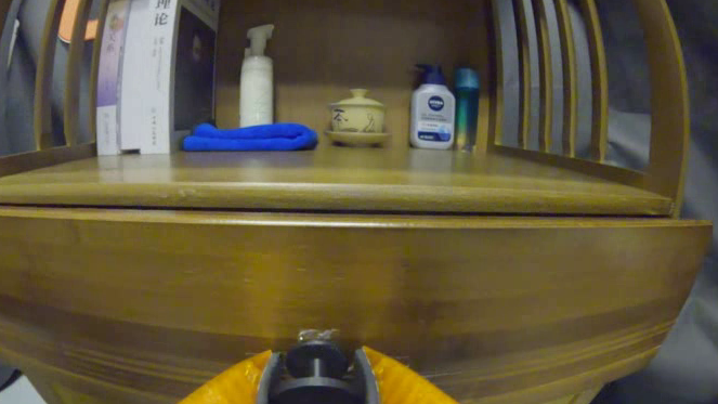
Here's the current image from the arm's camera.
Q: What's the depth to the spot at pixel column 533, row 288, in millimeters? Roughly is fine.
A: 143
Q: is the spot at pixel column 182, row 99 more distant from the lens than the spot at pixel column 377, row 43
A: no
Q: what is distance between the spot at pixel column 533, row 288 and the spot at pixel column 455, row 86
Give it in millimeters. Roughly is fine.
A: 473
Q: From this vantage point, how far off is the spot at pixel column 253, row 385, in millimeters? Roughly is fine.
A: 106
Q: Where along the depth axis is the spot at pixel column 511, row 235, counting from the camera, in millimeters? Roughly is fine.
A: 135
